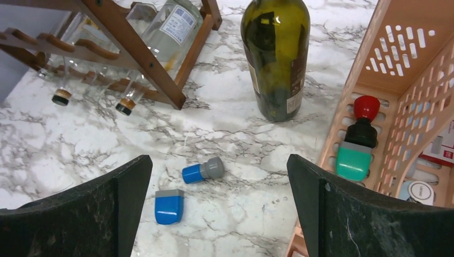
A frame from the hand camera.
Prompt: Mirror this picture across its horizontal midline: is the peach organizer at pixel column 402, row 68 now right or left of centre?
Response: Right

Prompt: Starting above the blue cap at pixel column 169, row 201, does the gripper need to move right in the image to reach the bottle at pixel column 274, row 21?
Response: Yes

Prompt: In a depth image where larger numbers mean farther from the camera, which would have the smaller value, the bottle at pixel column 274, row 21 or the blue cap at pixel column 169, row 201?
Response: The bottle

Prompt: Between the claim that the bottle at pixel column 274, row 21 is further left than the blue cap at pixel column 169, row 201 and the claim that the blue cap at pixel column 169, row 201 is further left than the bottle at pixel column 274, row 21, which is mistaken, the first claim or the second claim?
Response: The first claim

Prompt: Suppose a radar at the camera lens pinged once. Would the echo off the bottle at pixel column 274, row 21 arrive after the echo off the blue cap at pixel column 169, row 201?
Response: No

